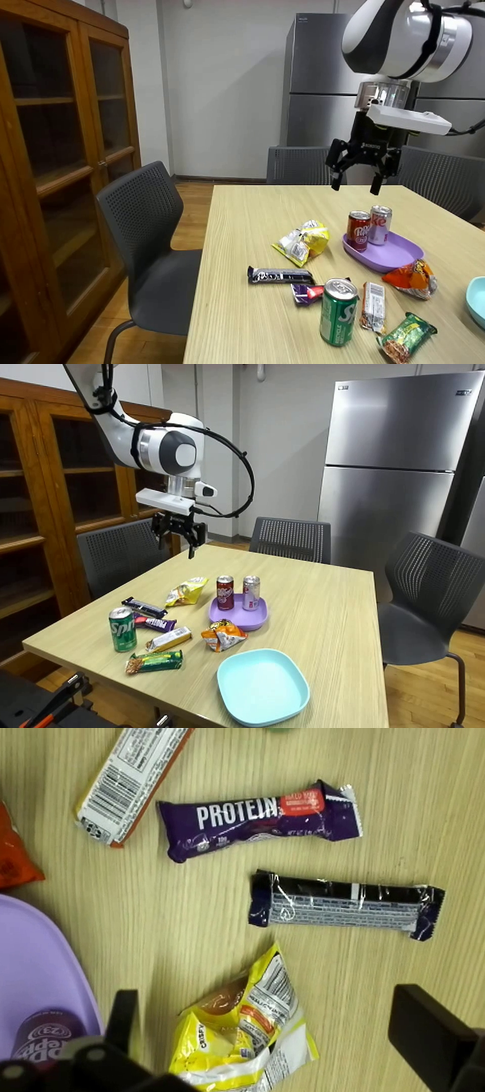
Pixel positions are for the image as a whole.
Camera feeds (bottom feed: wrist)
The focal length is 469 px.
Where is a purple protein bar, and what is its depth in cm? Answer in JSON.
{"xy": [256, 821], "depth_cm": 34.1}
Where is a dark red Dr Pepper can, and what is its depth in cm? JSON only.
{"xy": [49, 1035], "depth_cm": 34.2}
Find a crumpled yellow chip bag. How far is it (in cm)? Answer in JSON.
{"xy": [244, 1035], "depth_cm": 37.2}
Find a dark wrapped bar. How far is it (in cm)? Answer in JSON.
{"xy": [347, 903], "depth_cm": 37.6}
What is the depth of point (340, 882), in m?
0.386
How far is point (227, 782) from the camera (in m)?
0.349
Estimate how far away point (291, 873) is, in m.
0.378
